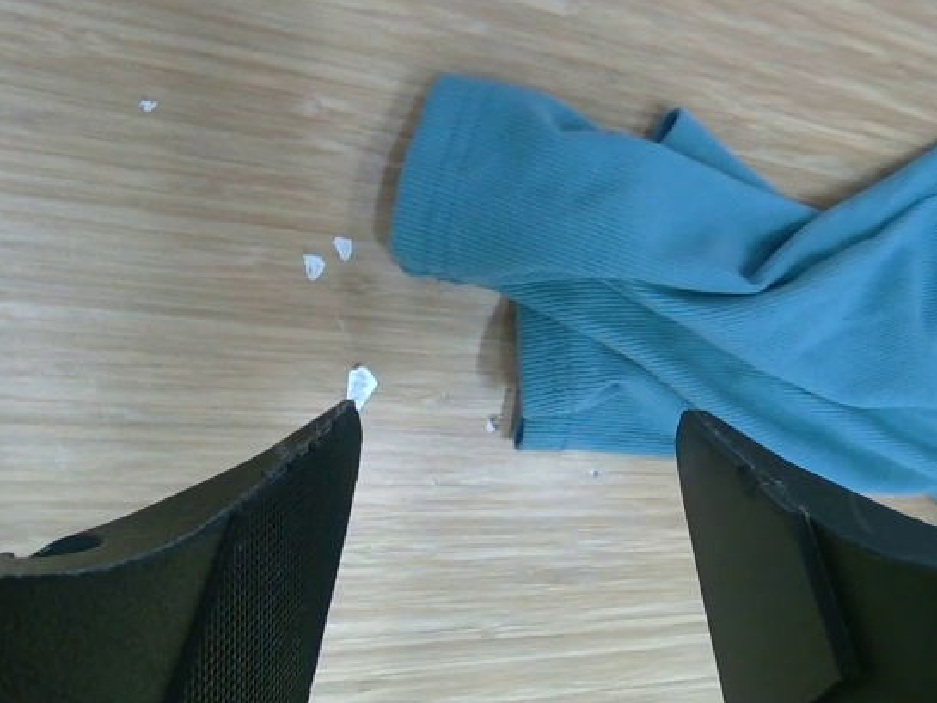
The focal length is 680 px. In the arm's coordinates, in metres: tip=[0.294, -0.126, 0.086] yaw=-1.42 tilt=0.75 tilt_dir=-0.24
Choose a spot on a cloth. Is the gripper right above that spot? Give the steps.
Cloth: pixel (889, 337)
Where the gripper would land: (445, 349)
Offset right in the picture ≈ 0.163 m
Offset up in the picture ≈ -0.001 m
Picture right, in the arm's axes = (cos(yaw), sin(yaw)) = (cos(-1.42), sin(-1.42)) = (0.150, -0.989)
Picture up, in the arm's axes = (-sin(yaw), cos(yaw)) = (0.989, 0.150)
Move = offset right * picture right + offset up * picture up = 0.163 * (0.150, -0.989) + (-0.001) * (0.989, 0.150) = (0.023, -0.161) m
Target = tip + move = (0.294, -0.126) + (0.023, -0.161) = (0.317, -0.287) m
Length of the move = sqrt(0.023^2 + (-0.161)^2) = 0.163 m
Lined up (within 0.02 m)? 0.163 >= 0.02, so no
